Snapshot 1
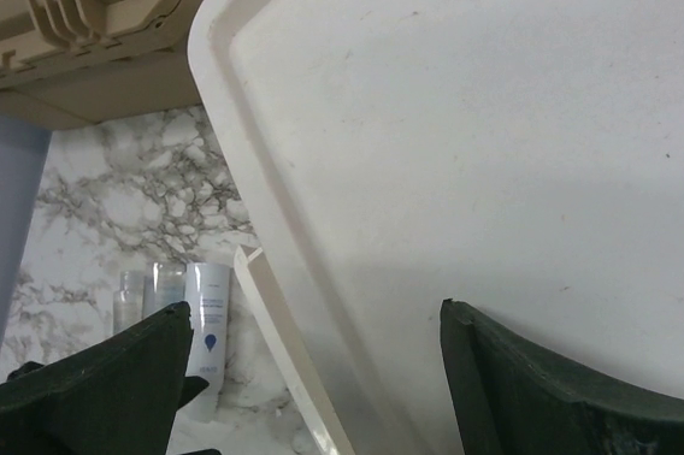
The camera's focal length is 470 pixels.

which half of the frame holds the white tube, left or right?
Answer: left
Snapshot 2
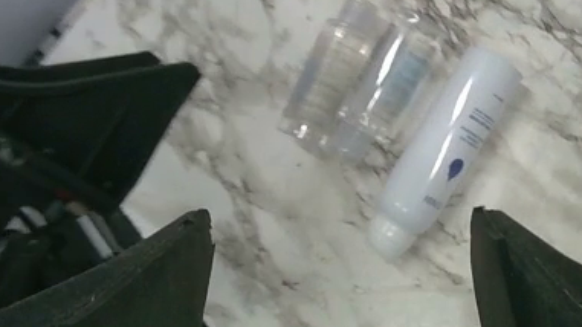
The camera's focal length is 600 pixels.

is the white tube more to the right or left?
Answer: right
